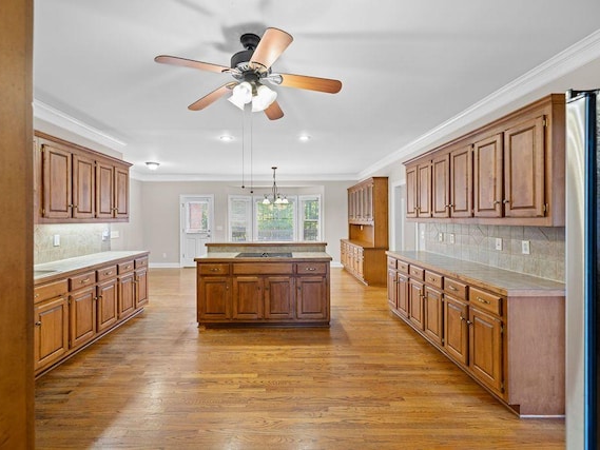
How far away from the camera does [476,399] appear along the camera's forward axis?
2499 mm

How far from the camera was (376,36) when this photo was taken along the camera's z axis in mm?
2243

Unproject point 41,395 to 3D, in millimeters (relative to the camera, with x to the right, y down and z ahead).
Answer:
(-1943, 1284, 2442)

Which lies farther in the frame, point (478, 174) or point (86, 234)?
point (86, 234)

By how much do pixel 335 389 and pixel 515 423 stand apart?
3.89 feet

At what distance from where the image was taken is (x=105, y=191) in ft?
13.2

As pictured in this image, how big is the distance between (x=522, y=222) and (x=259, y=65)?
2164 millimetres

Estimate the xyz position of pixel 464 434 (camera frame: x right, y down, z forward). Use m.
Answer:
(1.02, 1.30, 2.12)

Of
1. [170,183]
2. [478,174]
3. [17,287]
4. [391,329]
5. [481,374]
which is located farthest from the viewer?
[170,183]

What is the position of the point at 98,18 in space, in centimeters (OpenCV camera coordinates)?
(-122, -125, 198)

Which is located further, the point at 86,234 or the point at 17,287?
the point at 86,234

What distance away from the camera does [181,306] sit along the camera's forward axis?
4972mm

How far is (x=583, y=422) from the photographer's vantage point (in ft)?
3.52

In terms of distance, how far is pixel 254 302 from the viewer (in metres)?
3.98

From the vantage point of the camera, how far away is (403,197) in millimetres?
5935

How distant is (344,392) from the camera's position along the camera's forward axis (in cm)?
256

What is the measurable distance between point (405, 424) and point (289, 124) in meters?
3.42

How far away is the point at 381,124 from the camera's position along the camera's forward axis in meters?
4.35

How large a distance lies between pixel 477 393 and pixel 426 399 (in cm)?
42

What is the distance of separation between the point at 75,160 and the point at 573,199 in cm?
403

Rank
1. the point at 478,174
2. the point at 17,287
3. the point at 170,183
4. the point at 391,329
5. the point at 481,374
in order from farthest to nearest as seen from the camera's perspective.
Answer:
the point at 170,183, the point at 391,329, the point at 478,174, the point at 481,374, the point at 17,287

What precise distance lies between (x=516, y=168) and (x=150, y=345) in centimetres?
371

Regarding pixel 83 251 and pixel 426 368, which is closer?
pixel 426 368
